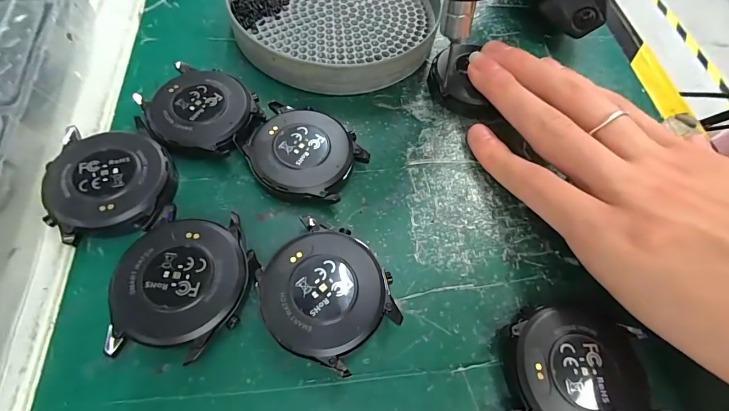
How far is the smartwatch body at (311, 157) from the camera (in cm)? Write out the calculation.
Edges: (251, 132), (340, 199)
Actual span ≈ 4.9 cm
Span in pixels = √((340 − 251)² + (199 − 132)²) = 111 px
Focal length ≈ 350 px
Distance = focal length × actual span / span in pixels = 350 × 4.9 / 111 = 15.5 cm
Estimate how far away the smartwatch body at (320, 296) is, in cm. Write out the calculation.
Edges: (300, 218), (402, 321)
Actual span ≈ 5.3 cm
Span in pixels = √((402 − 300)² + (321 − 218)²) = 145 px
Distance = focal length × actual span / span in pixels = 350 × 5.3 / 145 = 12.8 cm
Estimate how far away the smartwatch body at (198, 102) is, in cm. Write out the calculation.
Edges: (134, 116), (265, 116)
Actual span ≈ 5.9 cm
Span in pixels = 265 − 134 = 131 px
Distance = focal length × actual span / span in pixels = 350 × 5.9 / 131 = 15.8 cm
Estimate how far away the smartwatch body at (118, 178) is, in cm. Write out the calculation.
Edges: (42, 185), (178, 185)
Actual span ≈ 5.4 cm
Span in pixels = 178 − 42 = 136 px
Distance = focal length × actual span / span in pixels = 350 × 5.4 / 136 = 13.9 cm
